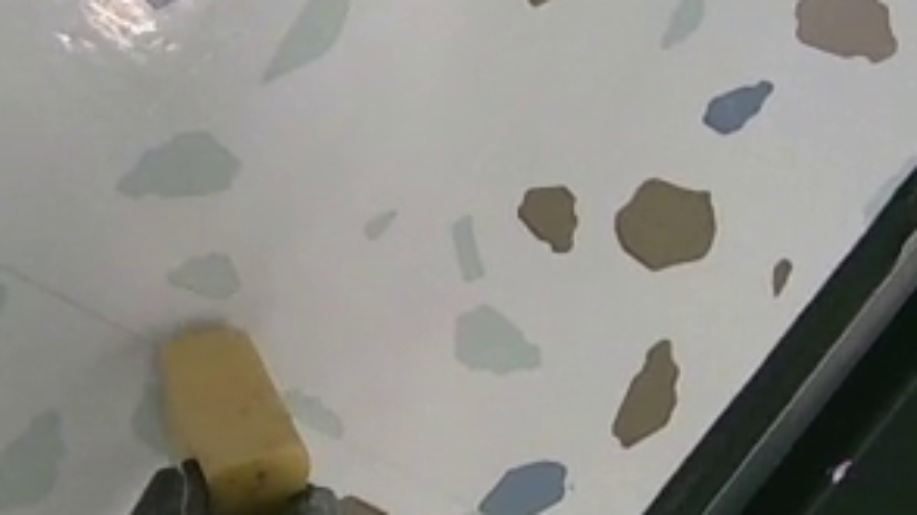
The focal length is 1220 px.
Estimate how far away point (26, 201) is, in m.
0.156
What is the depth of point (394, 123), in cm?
16.8
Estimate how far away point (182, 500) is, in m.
0.129
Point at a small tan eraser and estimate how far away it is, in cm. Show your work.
Location: (226, 413)
Opposite edges: (202, 476), (302, 451)
Size in the image = √((302 − 202)² + (476 − 451)²) = 103 px
Actual size ≈ 1.2 cm
Distance from the camera = focal length × actual size / size in the image = 1220 × 1.2 / 103 = 14.2 cm
